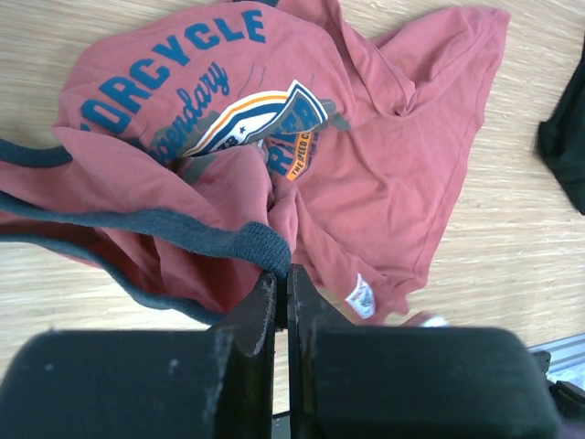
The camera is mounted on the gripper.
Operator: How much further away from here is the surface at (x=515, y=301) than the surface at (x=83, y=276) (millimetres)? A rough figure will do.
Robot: 275
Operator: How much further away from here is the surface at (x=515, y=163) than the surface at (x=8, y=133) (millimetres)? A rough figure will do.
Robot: 252
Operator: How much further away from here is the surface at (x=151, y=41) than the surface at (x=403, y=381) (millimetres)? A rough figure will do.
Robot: 210
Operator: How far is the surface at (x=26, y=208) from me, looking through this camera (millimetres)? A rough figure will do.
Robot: 236
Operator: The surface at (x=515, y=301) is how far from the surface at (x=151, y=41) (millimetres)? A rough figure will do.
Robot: 619
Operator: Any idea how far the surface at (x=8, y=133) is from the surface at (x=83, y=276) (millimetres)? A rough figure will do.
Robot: 122
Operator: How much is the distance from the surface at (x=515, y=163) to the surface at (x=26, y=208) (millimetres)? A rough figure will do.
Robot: 574
